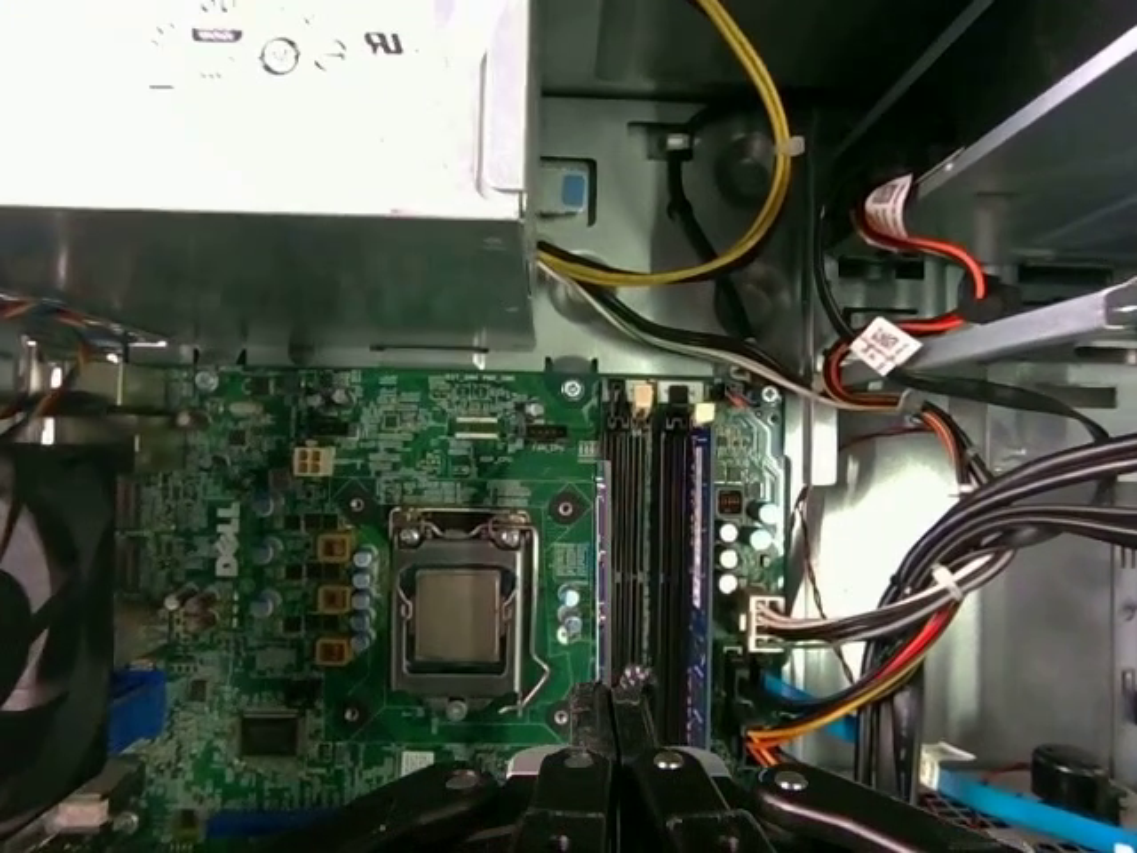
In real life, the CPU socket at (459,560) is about 66 millimetres long.
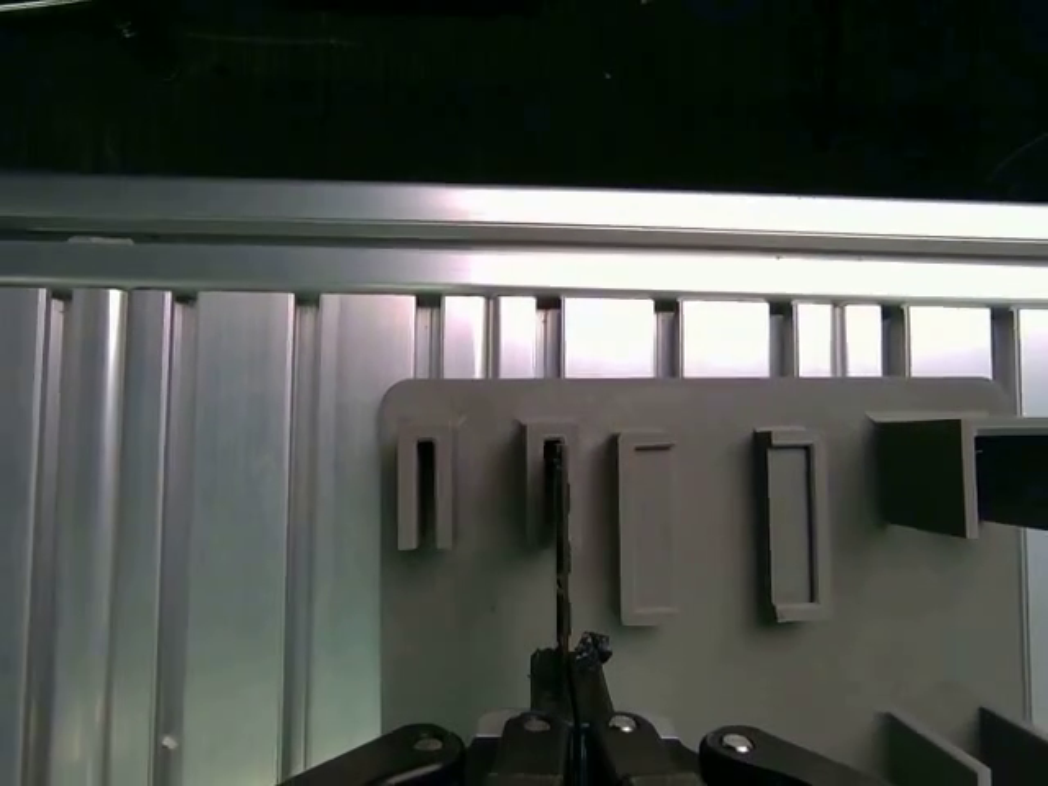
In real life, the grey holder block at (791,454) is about 59 millimetres long.
